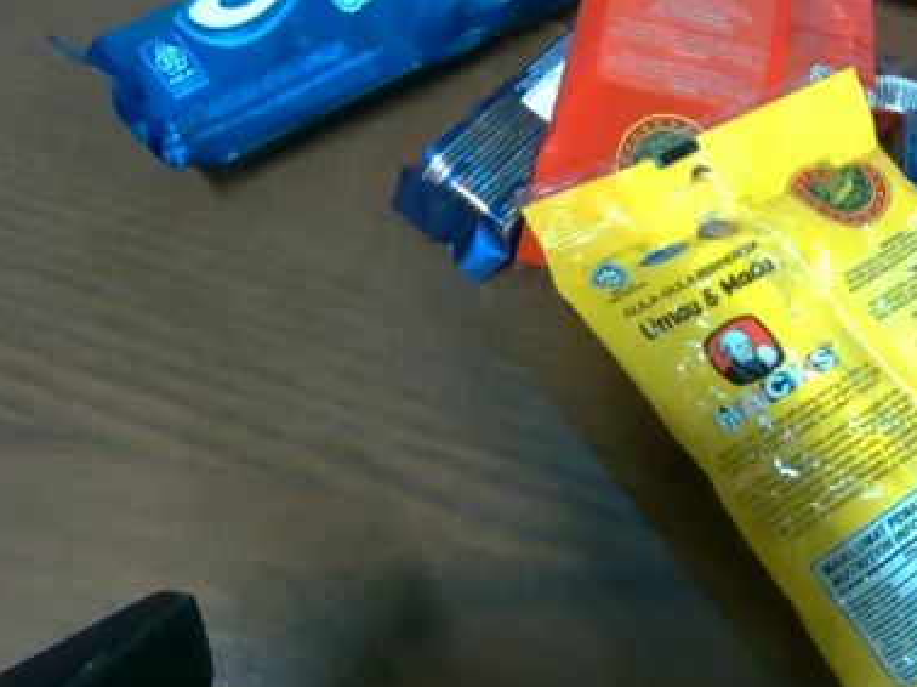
<question>Would the gripper's fingertips be short of the red snack packet at pixel (728, 1) after a 30 cm push forward? Format: JSON</question>
<answer>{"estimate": false}</answer>
<question>Should the robot shift its gripper right or left to close the space between the gripper and the red snack packet at pixel (728, 1)? Format: JSON</question>
<answer>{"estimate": "right"}</answer>
<question>Locate the red snack packet at pixel (728, 1) first; is the blue packet at pixel (258, 54) on its left or right side in the image? Format: JSON</question>
<answer>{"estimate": "left"}</answer>
